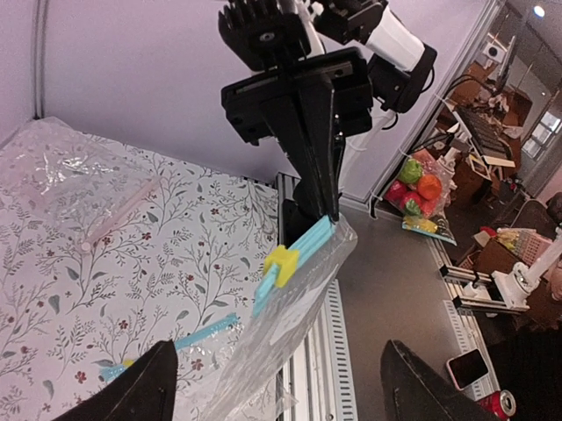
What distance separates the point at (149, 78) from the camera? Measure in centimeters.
I'd estimate 63.3 cm.

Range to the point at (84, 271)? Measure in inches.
It's about 16.1 in away.

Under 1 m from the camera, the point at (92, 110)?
yes

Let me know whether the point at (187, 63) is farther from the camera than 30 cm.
yes

